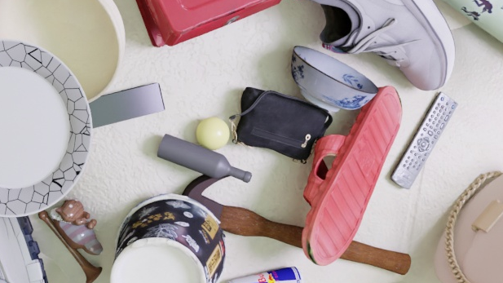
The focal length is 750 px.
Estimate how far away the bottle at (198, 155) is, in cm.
88.1
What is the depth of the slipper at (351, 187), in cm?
92.2
